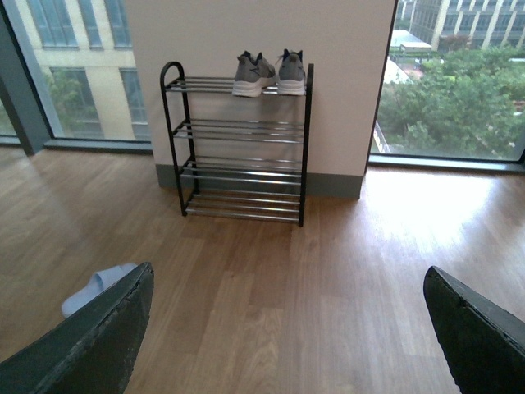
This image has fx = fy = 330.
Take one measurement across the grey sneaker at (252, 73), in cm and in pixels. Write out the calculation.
Real span ≈ 14.0 cm
Edge pixels: (236, 72), (277, 77)
Span in pixels = √((277 − 236)² + (77 − 72)²) = 41 px
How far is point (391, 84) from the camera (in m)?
1.539
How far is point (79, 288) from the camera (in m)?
1.006
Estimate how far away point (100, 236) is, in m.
1.209
